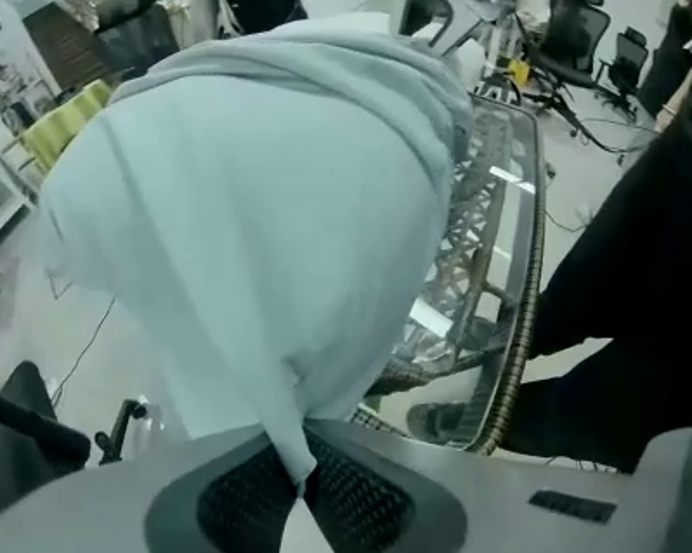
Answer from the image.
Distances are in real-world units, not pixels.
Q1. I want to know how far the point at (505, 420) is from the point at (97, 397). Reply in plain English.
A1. Close to 133.0 centimeters.

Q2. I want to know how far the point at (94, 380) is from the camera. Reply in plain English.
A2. 75.9 centimeters, roughly.

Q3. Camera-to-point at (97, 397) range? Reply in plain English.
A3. 72.4 centimeters or so.

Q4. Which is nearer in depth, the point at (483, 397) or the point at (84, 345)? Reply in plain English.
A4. The point at (483, 397) is nearer the lens.

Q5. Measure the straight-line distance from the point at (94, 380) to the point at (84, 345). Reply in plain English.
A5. Around 21.1 centimeters, point to point.

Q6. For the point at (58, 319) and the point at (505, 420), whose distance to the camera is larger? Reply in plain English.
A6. The point at (58, 319) is further away.

